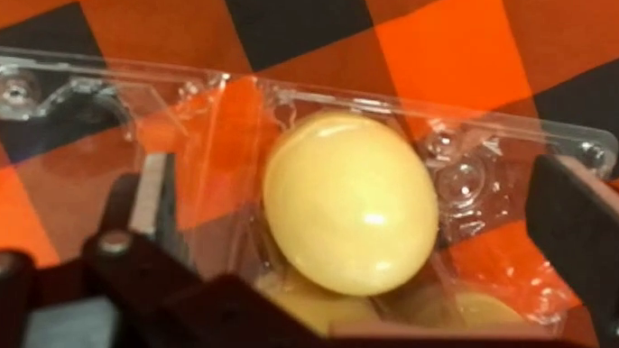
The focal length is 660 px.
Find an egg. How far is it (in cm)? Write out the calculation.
Location: (346, 186)
Endpoints: (297, 125), (402, 283)
Size in pixels = √((402 − 297)² + (283 − 125)²) = 190 px
Actual size ≈ 4.8 cm
Depth = focal length × actual size / size in pixels = 660 × 4.8 / 190 = 16.7 cm
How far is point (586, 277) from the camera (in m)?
0.137
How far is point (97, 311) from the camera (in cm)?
11.1
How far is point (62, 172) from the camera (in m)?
0.208
